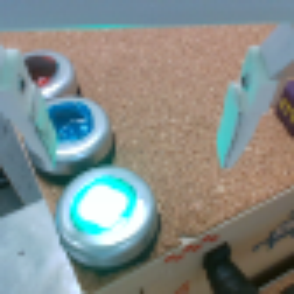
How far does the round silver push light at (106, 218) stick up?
Its top is 4.3 cm up.
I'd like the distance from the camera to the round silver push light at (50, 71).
Its depth is about 35.7 cm.
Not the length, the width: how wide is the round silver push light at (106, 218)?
6.4 cm wide.
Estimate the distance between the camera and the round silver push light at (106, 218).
Roughly 23.7 cm from the viewpoint.
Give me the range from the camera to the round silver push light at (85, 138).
The depth is 28.4 cm.
